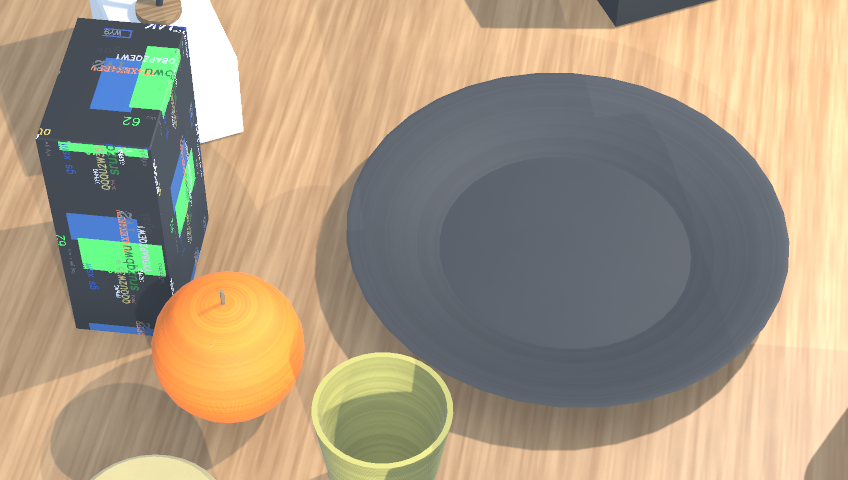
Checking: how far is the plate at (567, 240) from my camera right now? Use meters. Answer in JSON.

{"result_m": 1.098}

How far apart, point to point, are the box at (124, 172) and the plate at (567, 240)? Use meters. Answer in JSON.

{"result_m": 0.290}

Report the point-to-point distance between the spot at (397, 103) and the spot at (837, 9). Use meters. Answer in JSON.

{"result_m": 0.316}

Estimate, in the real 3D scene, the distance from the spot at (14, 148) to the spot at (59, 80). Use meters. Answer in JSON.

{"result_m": 0.200}

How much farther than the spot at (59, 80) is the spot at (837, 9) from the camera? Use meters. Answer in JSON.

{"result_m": 0.282}

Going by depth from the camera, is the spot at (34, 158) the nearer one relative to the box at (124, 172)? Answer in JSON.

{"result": false}

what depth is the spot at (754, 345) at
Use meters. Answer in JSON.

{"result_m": 1.053}

